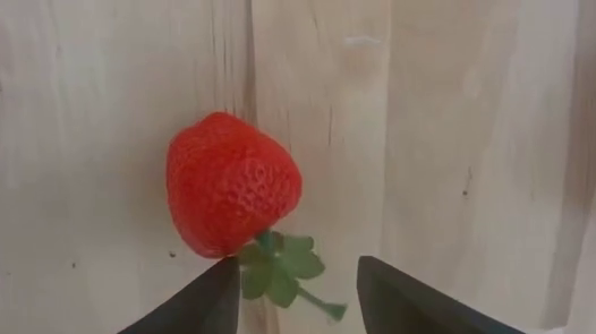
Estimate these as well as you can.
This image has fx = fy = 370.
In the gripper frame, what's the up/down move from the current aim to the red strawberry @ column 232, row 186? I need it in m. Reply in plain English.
In the end effector's frame, the red strawberry @ column 232, row 186's up/down displacement from the approach line is 0.026 m up.
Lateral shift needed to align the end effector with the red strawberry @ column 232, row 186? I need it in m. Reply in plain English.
The off-center distance of the red strawberry @ column 232, row 186 from the gripper centerline is 0.020 m left.
